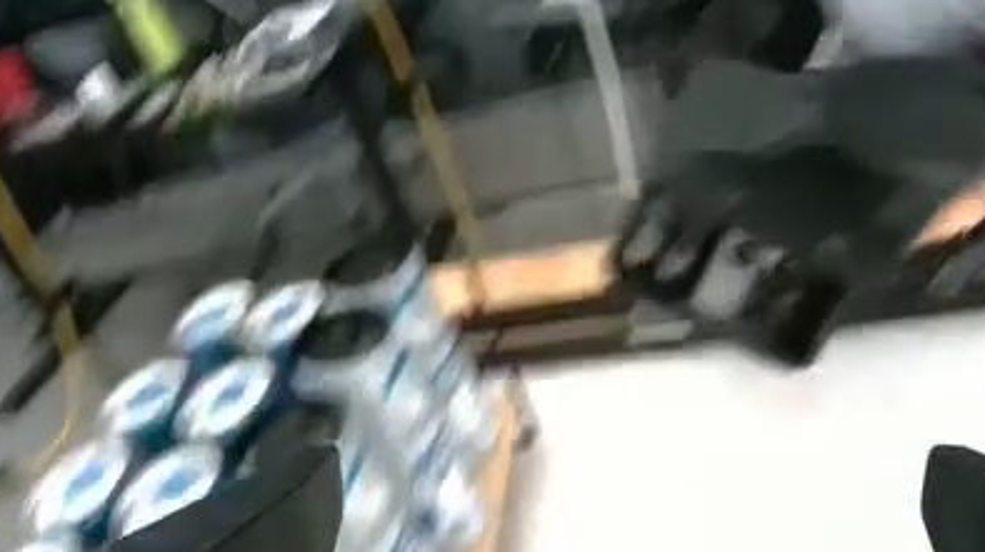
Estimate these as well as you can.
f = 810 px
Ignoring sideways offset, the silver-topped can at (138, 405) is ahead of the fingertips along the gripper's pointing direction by 30.7 cm.
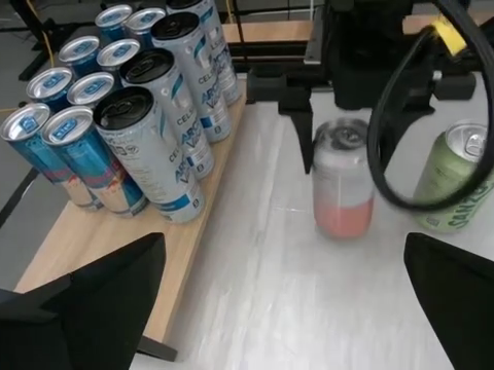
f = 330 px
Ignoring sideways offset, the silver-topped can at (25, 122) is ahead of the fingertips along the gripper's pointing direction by 23.2 cm.
